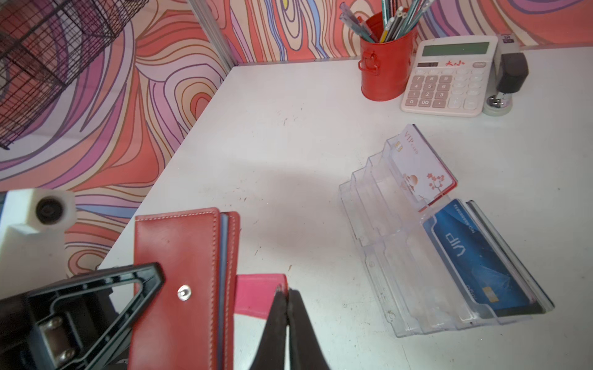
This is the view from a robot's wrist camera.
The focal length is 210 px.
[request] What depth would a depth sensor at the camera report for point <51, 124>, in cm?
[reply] roughly 42.4 cm
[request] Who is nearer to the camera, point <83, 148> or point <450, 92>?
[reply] point <450, 92>
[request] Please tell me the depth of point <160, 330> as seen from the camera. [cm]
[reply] roughly 14.2 cm
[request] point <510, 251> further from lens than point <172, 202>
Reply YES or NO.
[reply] NO
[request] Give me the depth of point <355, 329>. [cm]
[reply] roughly 27.0 cm
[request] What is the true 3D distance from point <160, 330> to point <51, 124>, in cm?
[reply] roughly 52.8 cm
